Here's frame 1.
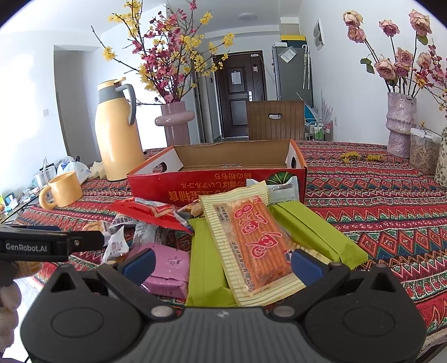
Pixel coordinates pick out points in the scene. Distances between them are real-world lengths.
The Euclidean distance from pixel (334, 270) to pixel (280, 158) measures 0.5 meters.
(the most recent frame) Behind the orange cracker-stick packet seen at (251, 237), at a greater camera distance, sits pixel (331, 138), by 1.7 meters.
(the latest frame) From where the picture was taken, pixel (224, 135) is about 4.8 meters away.
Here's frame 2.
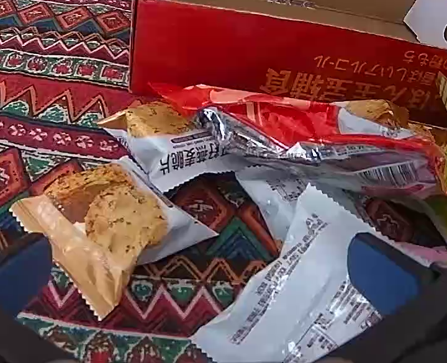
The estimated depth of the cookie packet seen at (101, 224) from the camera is 0.2 meters.
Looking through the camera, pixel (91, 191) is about 0.2 meters away.
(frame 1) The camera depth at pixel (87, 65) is 2.5 meters.
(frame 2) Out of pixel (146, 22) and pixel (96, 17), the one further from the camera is pixel (96, 17).
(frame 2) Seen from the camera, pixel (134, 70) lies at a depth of 0.3 meters.
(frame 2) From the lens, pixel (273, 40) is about 0.3 meters away.
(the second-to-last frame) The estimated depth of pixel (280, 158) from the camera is 0.5 meters.
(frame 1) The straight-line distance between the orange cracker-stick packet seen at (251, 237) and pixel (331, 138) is 2.2 meters.
